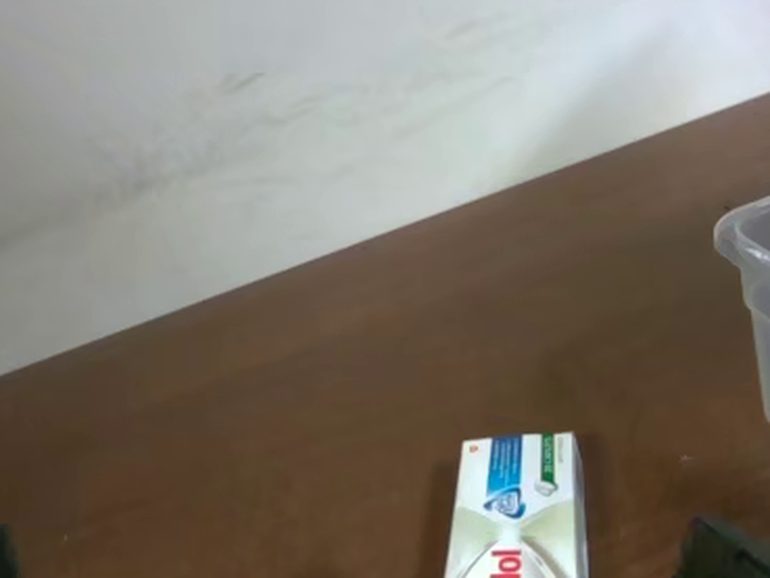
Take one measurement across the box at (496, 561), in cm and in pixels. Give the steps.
True span ≈ 5.2 cm
Edge pixels: (447, 561), (585, 561)
Span in the image = 585 - 447 = 138 px
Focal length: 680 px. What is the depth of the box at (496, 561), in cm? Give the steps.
Distance = focal length * true span / span in the image = 680 * 5.2 / 138 = 25.6 cm
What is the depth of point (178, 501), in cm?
39.9
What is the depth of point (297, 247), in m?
0.628
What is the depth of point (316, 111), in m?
0.575
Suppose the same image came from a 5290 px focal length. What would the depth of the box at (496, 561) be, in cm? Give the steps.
Distance = focal length * true span / span in the image = 5290 * 5.2 / 138 = 199.3 cm
